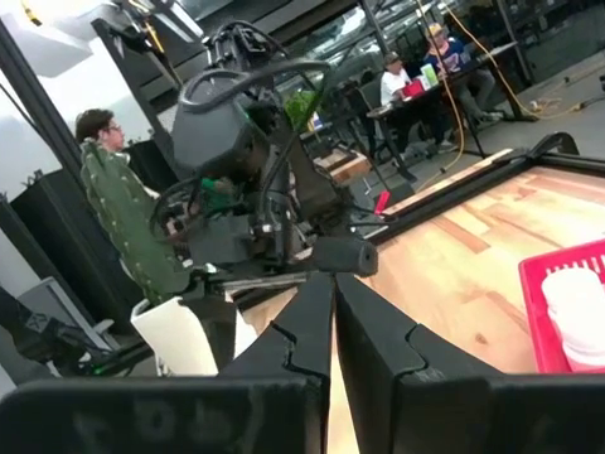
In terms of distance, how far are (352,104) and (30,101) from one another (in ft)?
12.393

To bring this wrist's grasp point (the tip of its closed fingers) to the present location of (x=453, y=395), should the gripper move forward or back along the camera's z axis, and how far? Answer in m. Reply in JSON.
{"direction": "back", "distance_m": 0.065}

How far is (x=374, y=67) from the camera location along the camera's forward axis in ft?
14.125

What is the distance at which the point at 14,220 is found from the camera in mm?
3540

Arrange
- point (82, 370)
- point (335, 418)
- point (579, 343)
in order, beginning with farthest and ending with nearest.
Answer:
point (82, 370)
point (335, 418)
point (579, 343)

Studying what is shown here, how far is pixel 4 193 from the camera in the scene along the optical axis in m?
3.565

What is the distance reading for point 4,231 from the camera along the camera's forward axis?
359.5 centimetres

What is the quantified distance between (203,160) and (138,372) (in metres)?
0.637

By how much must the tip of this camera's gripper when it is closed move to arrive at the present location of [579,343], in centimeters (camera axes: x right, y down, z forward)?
(16.4, 5.6, 14.8)

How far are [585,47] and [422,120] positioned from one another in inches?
79.92

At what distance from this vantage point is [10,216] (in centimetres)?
353.3

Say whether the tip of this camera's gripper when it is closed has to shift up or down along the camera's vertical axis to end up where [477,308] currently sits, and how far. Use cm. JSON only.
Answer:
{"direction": "down", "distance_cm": 6.9}

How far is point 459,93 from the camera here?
161.79 inches

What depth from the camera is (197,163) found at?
0.302 meters

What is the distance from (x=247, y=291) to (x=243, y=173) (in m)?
0.534

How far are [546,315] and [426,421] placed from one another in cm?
30.3

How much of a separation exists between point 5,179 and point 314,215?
12.663 feet

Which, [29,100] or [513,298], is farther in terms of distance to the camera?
[29,100]

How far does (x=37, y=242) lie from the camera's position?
11.588 feet

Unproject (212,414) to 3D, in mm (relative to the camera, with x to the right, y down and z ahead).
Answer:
(-8, 16, 34)

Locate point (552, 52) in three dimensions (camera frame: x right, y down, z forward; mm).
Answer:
(2705, -1887, 4383)

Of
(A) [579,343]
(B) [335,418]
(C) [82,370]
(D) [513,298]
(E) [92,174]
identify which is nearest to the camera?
(A) [579,343]

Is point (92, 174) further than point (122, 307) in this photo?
No

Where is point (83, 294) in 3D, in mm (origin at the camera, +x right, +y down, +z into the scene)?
(-1819, 560, 3398)

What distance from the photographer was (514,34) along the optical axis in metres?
4.318

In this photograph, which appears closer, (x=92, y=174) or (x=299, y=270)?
(x=299, y=270)

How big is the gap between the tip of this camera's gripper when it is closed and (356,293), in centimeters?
1.8
